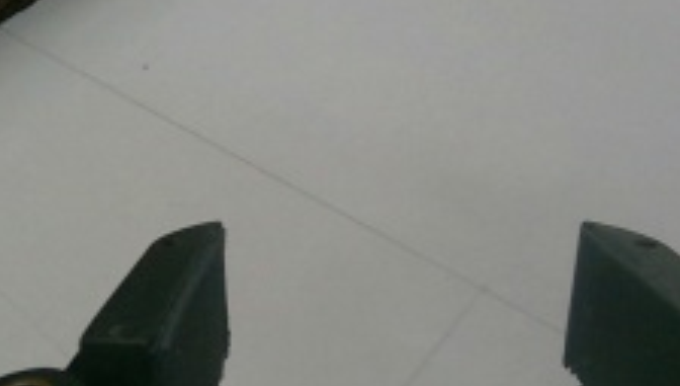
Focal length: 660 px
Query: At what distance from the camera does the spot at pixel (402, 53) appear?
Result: The camera is 27.7 centimeters from the spot at pixel (402, 53).
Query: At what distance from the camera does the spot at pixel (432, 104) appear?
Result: The camera is 25.3 centimeters from the spot at pixel (432, 104).
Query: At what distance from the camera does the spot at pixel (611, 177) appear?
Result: The camera is 21.6 centimeters from the spot at pixel (611, 177).
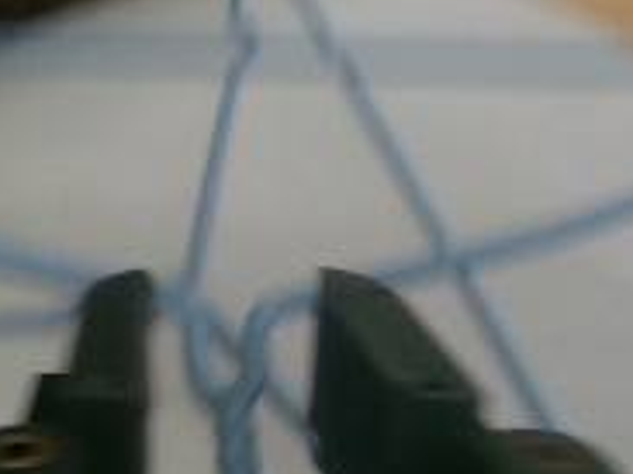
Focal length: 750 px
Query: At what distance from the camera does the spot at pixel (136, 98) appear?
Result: The camera is 32.8 centimeters from the spot at pixel (136, 98).
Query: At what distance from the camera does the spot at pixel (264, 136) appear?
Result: The camera is 32.7 centimeters from the spot at pixel (264, 136).
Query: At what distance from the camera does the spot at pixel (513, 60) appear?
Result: The camera is 38.8 centimeters from the spot at pixel (513, 60).
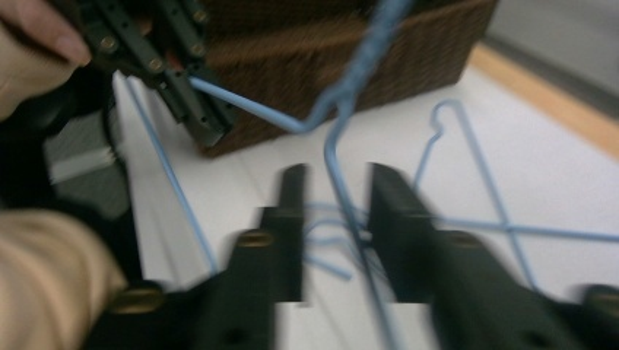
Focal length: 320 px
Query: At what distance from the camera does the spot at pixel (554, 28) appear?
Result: The camera is 144.9 centimeters from the spot at pixel (554, 28).
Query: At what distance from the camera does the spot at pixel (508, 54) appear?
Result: The camera is 159.8 centimeters from the spot at pixel (508, 54).
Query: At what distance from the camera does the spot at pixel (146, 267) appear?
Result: The camera is 28.1 centimeters from the spot at pixel (146, 267).
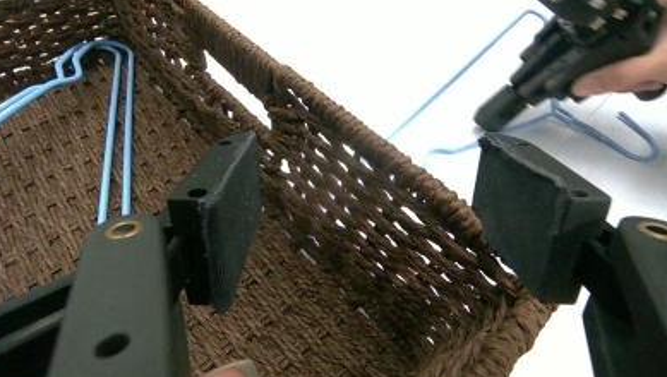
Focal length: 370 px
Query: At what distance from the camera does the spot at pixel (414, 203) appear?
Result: The camera is 14.7 centimeters from the spot at pixel (414, 203).
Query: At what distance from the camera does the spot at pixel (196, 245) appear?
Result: The camera is 7.8 centimeters from the spot at pixel (196, 245).
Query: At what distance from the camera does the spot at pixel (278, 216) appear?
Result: The camera is 25.1 centimeters from the spot at pixel (278, 216).
